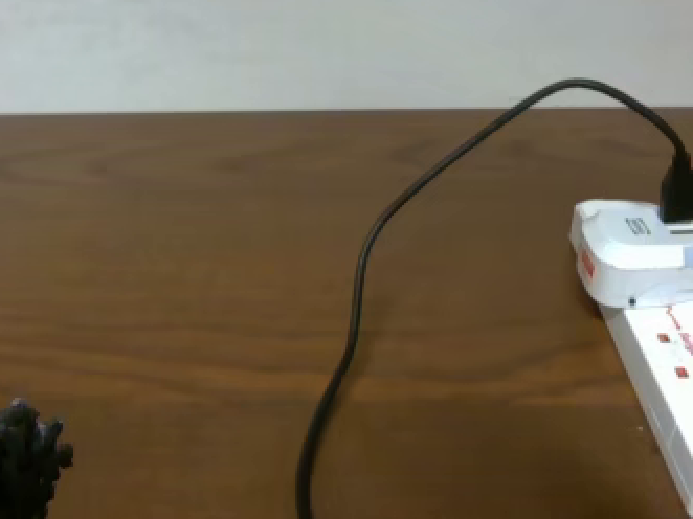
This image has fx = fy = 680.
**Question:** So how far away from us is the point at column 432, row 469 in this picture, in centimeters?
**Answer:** Roughly 29.1 centimeters.

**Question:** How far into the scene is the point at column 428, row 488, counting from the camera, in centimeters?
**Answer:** Roughly 28.4 centimeters.

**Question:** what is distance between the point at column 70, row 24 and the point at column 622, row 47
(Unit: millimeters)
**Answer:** Roughly 477 millimeters.

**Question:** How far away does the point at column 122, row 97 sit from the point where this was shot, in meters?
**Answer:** Roughly 0.613 meters.

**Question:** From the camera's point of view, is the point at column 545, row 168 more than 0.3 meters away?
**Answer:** Yep.

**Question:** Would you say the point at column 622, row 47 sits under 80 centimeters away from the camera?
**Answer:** Yep.

